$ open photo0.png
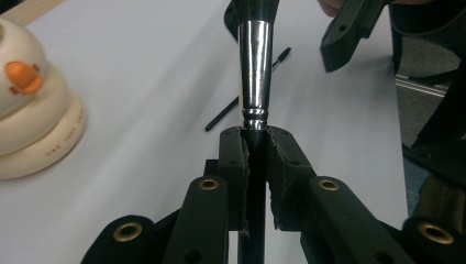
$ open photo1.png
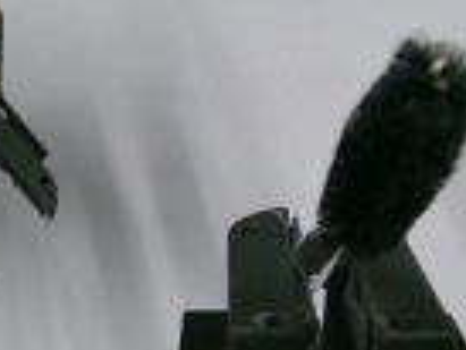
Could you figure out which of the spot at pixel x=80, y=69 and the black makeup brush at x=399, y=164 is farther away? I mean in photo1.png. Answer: The spot at pixel x=80, y=69.
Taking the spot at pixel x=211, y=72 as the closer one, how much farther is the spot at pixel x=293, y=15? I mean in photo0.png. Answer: About 83 mm.
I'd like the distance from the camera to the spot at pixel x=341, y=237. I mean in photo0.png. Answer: About 50 mm.
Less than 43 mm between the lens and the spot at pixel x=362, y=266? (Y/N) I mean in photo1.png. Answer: N.
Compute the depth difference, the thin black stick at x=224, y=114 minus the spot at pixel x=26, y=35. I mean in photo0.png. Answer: About 81 mm.
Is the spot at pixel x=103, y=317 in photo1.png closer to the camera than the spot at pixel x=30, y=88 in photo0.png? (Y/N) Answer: N.
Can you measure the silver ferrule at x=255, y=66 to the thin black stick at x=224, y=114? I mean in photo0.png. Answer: About 172 mm.
